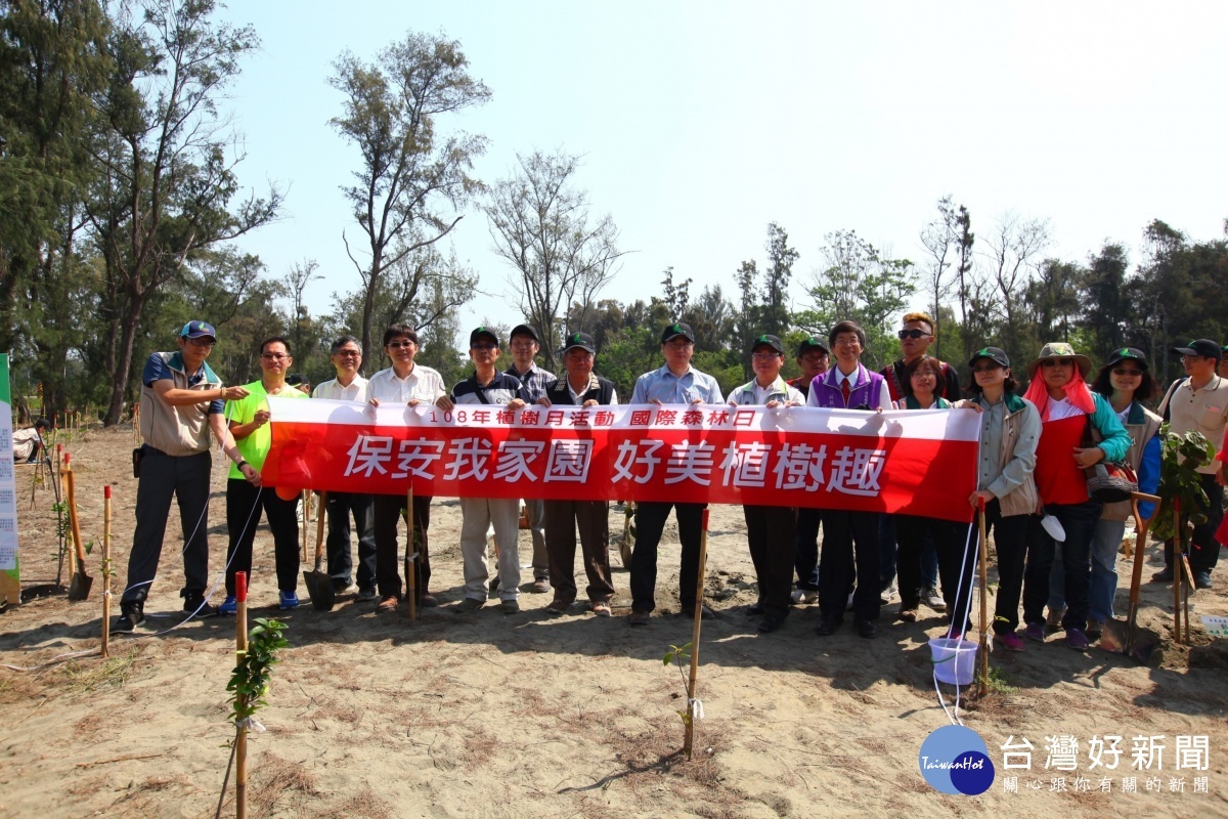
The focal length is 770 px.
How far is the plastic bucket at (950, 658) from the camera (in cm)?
449.6
